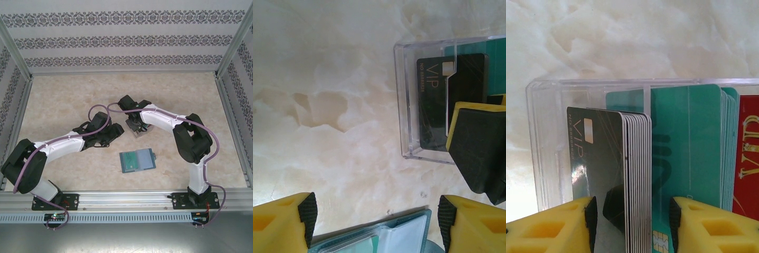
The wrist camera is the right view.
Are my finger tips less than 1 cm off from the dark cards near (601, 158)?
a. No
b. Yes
a
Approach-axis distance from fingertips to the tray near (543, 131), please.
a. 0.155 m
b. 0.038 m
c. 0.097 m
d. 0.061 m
b
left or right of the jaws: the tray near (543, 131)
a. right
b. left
b
